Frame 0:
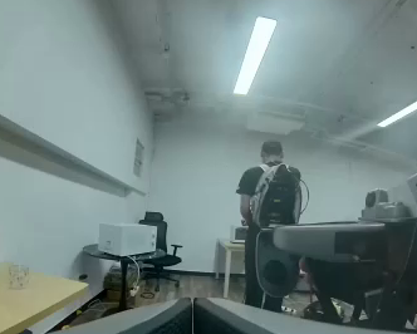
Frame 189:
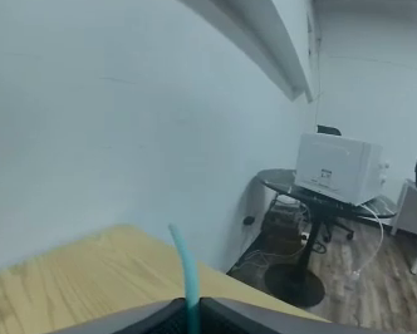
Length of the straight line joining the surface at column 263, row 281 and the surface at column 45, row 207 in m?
It comes to 1.28 m.
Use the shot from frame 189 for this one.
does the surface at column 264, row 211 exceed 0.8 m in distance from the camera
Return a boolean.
True
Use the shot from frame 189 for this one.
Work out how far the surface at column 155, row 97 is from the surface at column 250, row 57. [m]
My estimate is 0.65 m.
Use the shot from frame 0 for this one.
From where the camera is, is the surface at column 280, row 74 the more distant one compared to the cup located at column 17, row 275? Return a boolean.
True
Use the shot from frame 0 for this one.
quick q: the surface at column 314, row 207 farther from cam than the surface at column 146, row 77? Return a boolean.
True
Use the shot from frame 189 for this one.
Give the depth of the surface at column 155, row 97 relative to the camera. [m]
Maybe 0.45 m.
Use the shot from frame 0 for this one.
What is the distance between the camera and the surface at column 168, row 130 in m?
About 3.68 m.
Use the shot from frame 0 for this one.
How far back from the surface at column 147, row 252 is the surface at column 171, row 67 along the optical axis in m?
1.00 m farther.
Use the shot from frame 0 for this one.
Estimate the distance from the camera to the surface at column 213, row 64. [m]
Around 2.48 m.
